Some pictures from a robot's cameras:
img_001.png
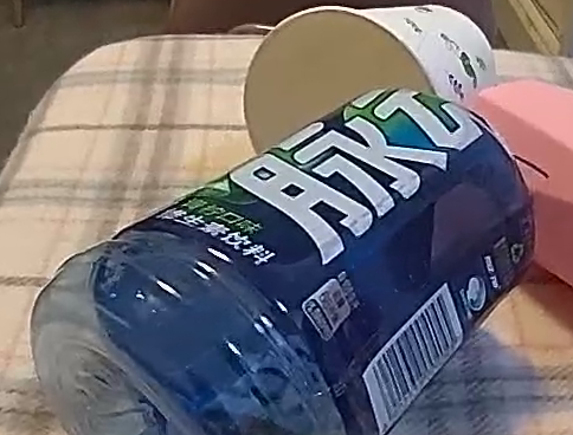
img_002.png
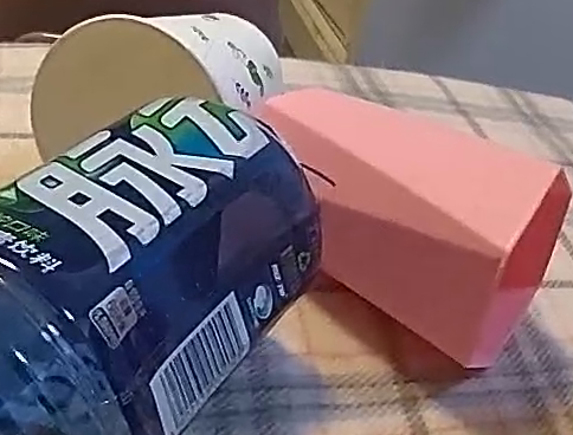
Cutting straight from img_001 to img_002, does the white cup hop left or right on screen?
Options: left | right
left
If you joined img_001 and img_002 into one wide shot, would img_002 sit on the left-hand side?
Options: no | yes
no
